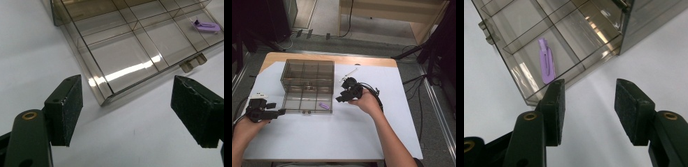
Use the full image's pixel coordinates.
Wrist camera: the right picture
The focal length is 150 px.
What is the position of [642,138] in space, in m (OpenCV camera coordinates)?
(0.032, 0.027, 0.073)

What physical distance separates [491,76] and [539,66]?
62mm

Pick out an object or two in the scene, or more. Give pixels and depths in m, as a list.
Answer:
- purple clip (546,65): 0.172 m

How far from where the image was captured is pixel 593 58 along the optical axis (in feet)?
0.526

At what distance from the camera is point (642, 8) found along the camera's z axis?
102 millimetres

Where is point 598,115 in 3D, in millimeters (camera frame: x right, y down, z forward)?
(23, 33, 155)

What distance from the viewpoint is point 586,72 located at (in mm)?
166

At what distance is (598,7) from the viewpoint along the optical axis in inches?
7.15

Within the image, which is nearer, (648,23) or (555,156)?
(648,23)

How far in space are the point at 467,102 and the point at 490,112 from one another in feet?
0.115

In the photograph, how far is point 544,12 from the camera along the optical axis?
19.4 cm

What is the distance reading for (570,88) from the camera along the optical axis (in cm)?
16.7

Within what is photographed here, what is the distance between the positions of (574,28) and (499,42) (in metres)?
0.093

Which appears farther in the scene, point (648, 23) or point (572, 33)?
point (572, 33)

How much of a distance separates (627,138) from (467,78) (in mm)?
201

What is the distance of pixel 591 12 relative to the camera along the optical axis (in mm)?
182

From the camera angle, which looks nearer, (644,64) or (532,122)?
(532,122)

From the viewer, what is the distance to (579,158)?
0.149 meters
